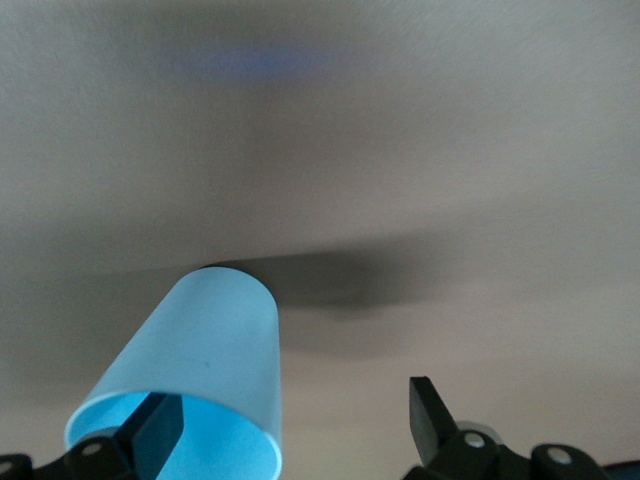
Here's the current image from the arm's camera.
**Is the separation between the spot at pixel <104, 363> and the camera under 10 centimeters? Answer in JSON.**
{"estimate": false}

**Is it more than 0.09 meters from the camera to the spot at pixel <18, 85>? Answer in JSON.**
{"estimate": true}

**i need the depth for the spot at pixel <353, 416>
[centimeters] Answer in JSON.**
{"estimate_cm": 25.8}

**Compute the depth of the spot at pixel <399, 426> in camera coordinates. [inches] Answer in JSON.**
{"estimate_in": 10.4}

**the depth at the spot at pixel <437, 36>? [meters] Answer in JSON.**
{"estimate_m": 0.139}

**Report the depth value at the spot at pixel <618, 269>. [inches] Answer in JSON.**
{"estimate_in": 7.6}

